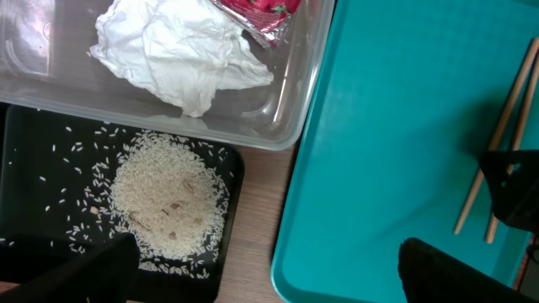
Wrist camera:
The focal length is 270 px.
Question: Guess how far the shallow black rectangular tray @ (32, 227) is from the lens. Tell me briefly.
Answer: 30.8 cm from the camera.

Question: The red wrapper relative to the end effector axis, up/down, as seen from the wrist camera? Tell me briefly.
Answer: That's 7.4 cm up, gripper frame.

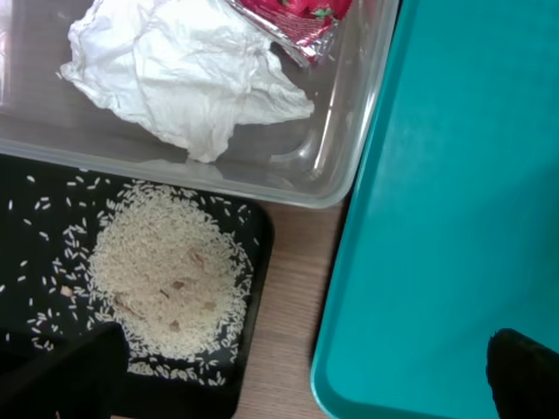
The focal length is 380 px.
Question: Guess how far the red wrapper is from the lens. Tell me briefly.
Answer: 25.6 cm from the camera.

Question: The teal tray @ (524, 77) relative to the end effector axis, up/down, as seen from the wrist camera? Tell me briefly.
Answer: That's 3.6 cm up, gripper frame.

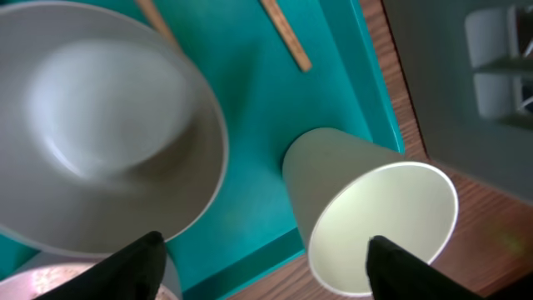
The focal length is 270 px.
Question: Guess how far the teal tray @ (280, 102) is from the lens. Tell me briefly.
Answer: 18.0 cm from the camera.

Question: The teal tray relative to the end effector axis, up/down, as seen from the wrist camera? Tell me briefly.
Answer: That's 2.2 cm up, gripper frame.

